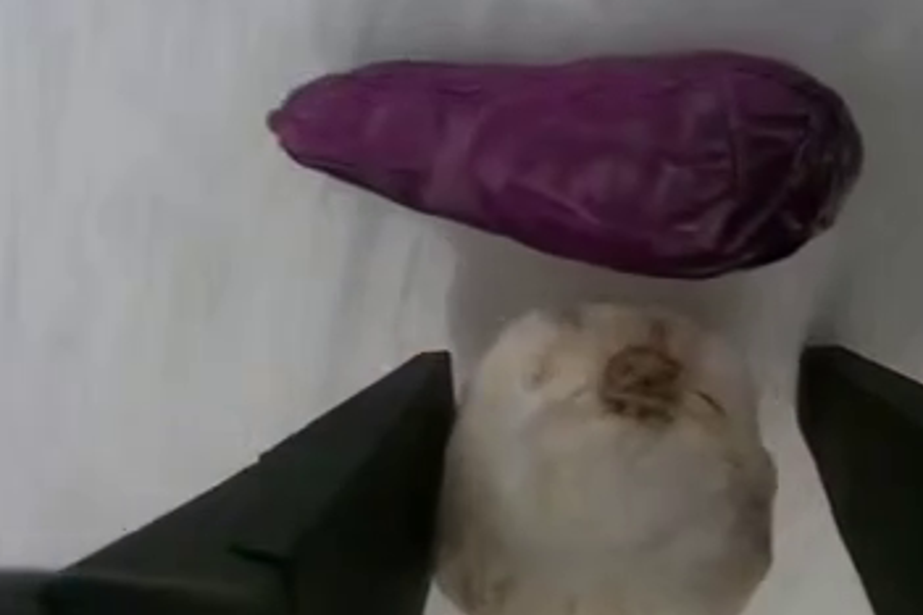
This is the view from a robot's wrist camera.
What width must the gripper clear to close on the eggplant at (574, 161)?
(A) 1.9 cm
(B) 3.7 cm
(A)
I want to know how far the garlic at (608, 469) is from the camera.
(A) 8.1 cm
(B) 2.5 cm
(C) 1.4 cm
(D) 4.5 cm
(A)
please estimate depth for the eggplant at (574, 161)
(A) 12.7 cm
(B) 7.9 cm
(B)
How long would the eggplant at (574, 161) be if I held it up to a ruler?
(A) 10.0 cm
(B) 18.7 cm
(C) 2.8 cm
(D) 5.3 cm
(D)
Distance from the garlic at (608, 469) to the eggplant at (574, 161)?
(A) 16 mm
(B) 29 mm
(B)
